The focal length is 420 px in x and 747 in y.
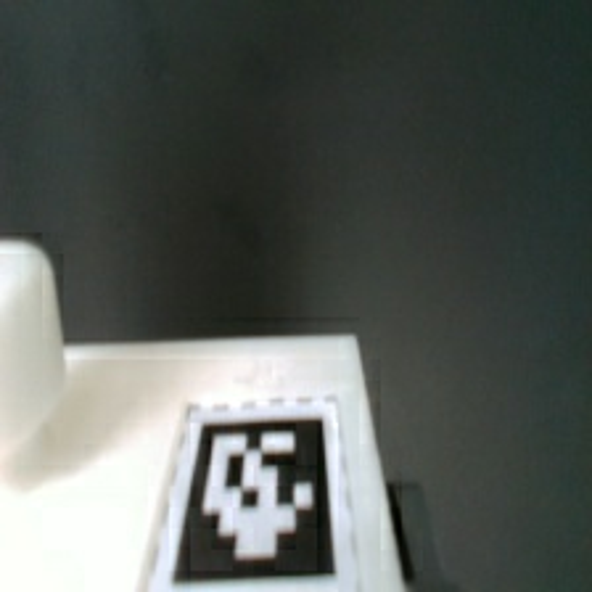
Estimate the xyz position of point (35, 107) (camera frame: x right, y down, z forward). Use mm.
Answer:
(-83, -32, 131)

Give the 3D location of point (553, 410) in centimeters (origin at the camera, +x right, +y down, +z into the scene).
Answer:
(9.4, 2.5, 15.5)

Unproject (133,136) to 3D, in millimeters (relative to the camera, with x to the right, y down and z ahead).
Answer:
(-53, -28, 133)

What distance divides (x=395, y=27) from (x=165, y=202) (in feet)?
0.260

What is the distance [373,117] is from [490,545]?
0.109 m

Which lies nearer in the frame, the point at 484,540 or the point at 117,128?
the point at 117,128

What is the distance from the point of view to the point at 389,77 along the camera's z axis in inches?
5.09

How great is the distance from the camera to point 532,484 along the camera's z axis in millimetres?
162

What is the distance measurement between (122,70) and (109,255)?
0.116 feet

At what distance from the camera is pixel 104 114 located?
131 millimetres

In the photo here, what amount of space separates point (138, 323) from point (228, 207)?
0.133 feet

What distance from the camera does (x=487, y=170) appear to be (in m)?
0.136

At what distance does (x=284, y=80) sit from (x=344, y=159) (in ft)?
0.078

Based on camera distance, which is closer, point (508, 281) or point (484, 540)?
point (508, 281)

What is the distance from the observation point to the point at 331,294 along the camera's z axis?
0.474 ft

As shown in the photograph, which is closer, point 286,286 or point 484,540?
point 286,286

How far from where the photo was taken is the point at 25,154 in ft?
0.440

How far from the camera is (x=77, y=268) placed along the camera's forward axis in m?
0.142

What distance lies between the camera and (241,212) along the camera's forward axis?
138 millimetres

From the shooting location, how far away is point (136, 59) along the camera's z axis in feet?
0.420

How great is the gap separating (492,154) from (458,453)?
64 millimetres
